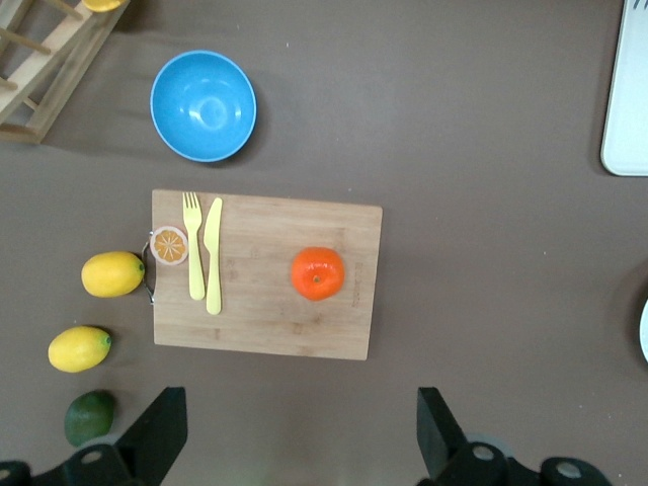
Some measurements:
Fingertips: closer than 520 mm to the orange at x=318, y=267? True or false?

true

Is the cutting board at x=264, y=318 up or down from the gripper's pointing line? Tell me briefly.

Shift down.

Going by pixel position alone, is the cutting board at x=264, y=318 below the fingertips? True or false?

False.

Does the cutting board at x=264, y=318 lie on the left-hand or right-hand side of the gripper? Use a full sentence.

Compared with the jaws, the cutting board at x=264, y=318 is off to the left.

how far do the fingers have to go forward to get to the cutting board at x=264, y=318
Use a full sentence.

The remaining forward travel before the fingers are even with the cutting board at x=264, y=318 is 422 mm.

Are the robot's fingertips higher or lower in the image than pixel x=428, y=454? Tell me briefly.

In the image, the robot's fingertips appear higher than pixel x=428, y=454.

